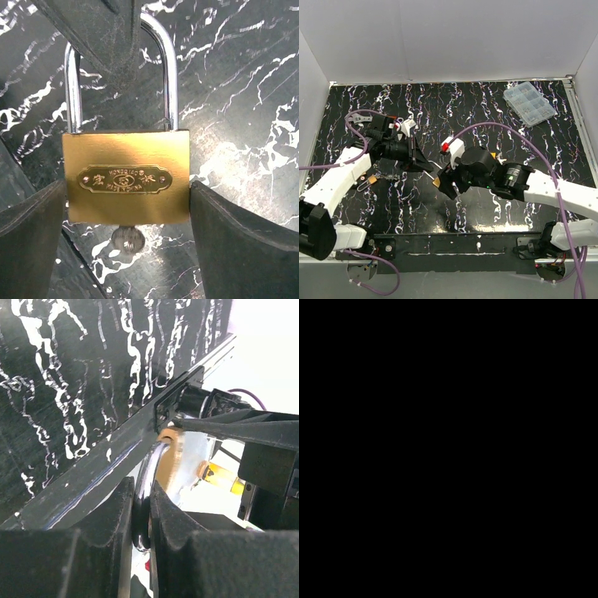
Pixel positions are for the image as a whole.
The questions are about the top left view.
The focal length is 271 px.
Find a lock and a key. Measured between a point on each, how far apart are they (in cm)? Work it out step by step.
Lock: pixel (127, 158), depth ≈ 14.0 cm
Key: pixel (127, 240), depth ≈ 14.9 cm
Difference across the image ≈ 4.5 cm
Depth difference = 14.9 − 14.0 = 0.9 cm
Total distance = √(difference across the image² + depth difference²) = √(4.5² + 0.9²) = 4.6 cm
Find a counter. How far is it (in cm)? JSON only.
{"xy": [270, 92], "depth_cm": 29.3}
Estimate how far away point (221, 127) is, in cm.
29.9
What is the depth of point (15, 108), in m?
0.339
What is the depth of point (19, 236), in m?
0.087
